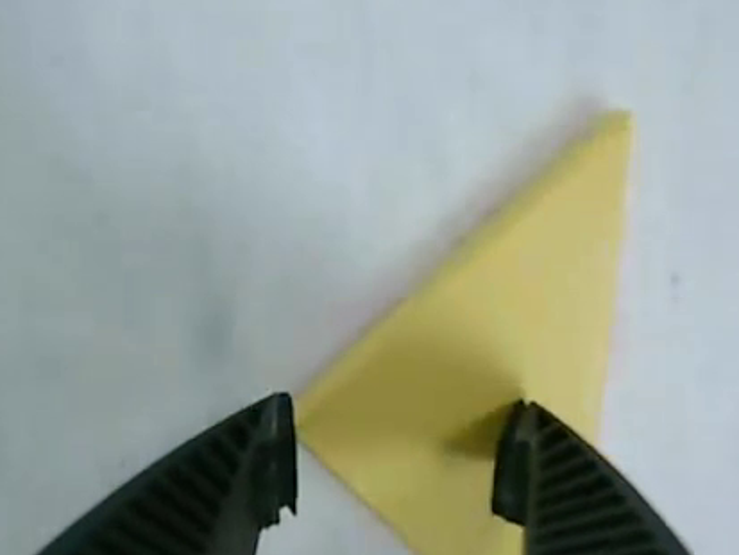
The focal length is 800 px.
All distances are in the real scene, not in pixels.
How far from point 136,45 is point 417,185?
1.64 inches

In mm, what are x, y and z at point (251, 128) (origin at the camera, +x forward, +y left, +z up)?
(109, 16, 20)

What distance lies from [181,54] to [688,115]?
0.068 m

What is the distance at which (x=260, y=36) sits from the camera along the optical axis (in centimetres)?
10.6

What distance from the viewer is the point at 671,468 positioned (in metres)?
0.124

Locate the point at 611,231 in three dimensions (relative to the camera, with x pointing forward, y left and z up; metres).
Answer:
(0.114, -0.034, 0.006)

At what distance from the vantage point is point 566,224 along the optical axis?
11.4 centimetres

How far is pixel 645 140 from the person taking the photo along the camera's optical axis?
0.111 metres

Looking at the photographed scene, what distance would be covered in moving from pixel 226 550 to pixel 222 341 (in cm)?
3.2

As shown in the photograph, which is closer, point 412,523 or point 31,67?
point 31,67

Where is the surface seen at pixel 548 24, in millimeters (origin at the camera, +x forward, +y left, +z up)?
(106, -23, 33)

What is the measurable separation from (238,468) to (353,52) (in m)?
0.057

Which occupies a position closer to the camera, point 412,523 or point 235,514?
point 235,514

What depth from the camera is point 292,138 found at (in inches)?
4.32

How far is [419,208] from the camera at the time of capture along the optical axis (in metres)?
0.113

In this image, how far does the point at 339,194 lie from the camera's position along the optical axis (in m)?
0.112

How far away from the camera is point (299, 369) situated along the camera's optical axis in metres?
0.119

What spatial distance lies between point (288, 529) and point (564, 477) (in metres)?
0.046

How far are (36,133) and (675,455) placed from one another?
0.341ft

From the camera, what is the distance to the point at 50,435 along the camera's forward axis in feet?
0.401
